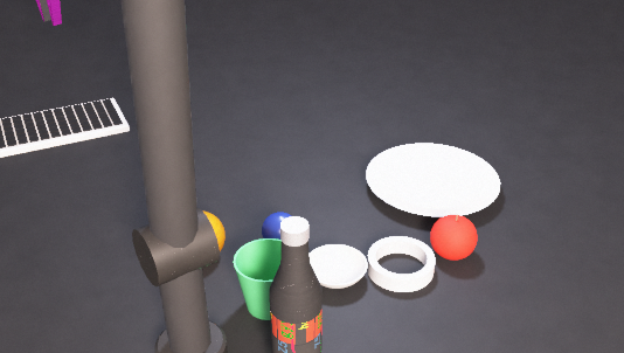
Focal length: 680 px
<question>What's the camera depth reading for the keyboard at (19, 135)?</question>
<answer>129.9 centimetres.</answer>
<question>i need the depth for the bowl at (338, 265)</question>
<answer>100.6 centimetres.</answer>
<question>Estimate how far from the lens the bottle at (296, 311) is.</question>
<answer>74.4 centimetres.</answer>
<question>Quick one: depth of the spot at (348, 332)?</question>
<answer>89.9 centimetres.</answer>
